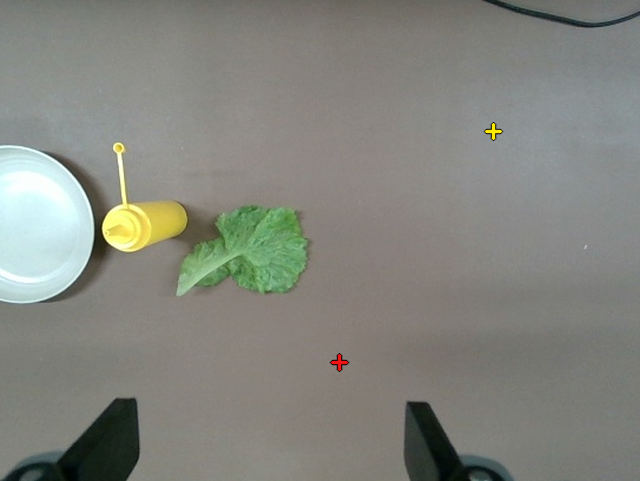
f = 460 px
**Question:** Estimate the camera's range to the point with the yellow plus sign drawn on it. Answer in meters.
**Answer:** 0.576 meters

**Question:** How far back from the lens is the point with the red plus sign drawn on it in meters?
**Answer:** 0.604 meters

